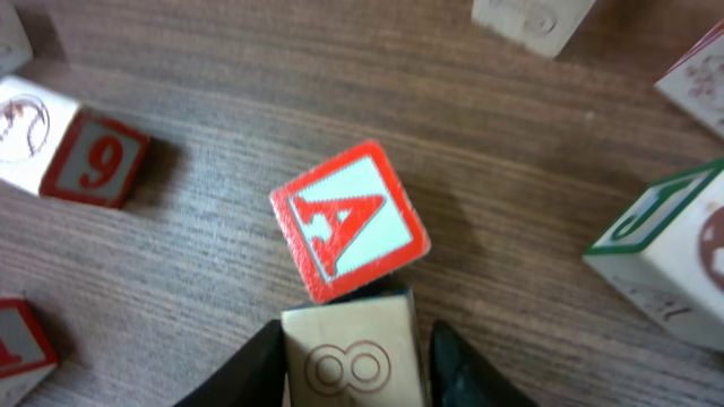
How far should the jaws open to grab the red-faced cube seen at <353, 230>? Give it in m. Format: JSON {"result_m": 0.029}
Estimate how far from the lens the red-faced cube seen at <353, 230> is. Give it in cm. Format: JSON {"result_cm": 8.3}
